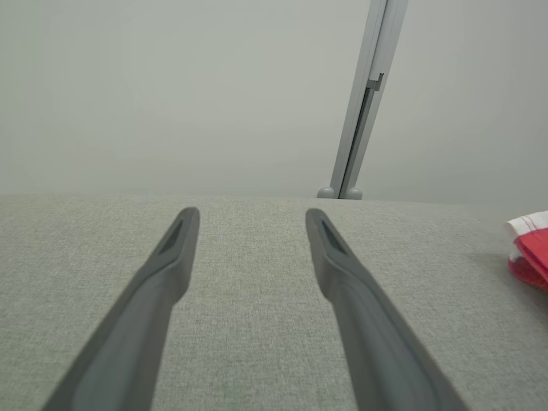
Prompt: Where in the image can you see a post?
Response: column 361, row 114

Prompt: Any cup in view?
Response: no

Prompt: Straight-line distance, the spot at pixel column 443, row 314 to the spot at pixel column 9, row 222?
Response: about 41.7 cm

